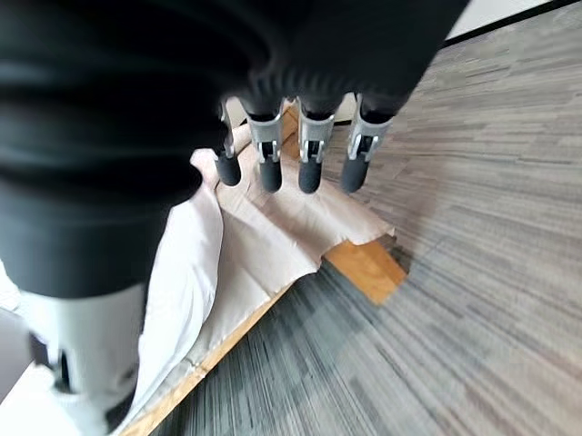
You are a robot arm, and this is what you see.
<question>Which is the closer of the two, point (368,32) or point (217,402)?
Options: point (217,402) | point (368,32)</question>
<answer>point (368,32)</answer>
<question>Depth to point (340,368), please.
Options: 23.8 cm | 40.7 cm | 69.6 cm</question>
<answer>69.6 cm</answer>
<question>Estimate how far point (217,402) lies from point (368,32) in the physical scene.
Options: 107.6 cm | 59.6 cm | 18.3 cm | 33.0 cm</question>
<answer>107.6 cm</answer>
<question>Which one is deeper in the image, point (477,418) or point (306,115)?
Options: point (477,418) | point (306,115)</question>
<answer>point (477,418)</answer>
